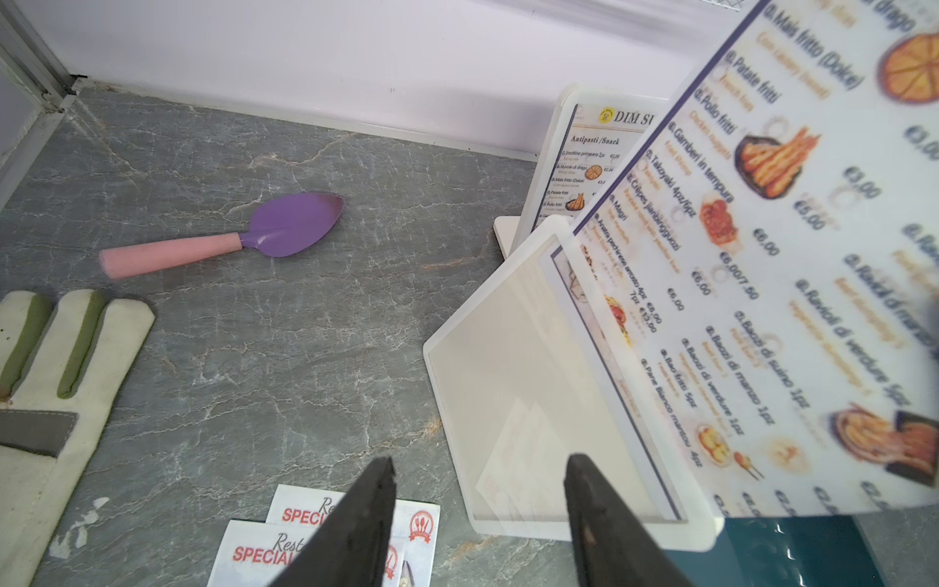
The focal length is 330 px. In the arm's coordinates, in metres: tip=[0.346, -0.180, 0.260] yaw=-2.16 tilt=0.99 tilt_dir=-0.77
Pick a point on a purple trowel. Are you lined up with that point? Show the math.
Purple trowel: at (291, 221)
Spot straight below the gripper: (404, 480)
Error right in the image ~ -0.151 m
Error up in the image ~ 0.244 m
Image right, in the arm's axes = (cos(yaw), sin(yaw)) = (cos(-2.16), sin(-2.16)) = (-0.556, -0.831)
Image up, in the arm's axes = (-sin(yaw), cos(yaw)) = (0.831, -0.556)
Move = error right * image right + error up * image up = -0.151 * (-0.556, -0.831) + 0.244 * (0.831, -0.556) = (0.287, -0.010) m
New position = tip + move = (0.346, -0.180) + (0.287, -0.010) = (0.633, -0.190) m
Length of the move = sqrt(0.287**2 + (-0.010)**2) = 0.287 m
Lined up (within 0.02 m)? 0.287 >= 0.02, so no
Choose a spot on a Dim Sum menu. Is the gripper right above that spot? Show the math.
Dim Sum menu: at (758, 237)
Spot straight below the gripper: (404, 480)
Error right in the image ~ 0.102 m
Error up in the image ~ 0.074 m
Image right, in the arm's axes = (cos(yaw), sin(yaw)) = (cos(-2.16), sin(-2.16)) = (-0.556, -0.831)
Image up, in the arm's axes = (-sin(yaw), cos(yaw)) = (0.831, -0.556)
Move = error right * image right + error up * image up = 0.102 * (-0.556, -0.831) + 0.074 * (0.831, -0.556) = (0.005, -0.126) m
New position = tip + move = (0.346, -0.180) + (0.005, -0.126) = (0.351, -0.306) m
Length of the move = sqrt(0.005**2 + (-0.126)**2) = 0.126 m
Lined up (within 0.02 m)? 0.126 >= 0.02, so no
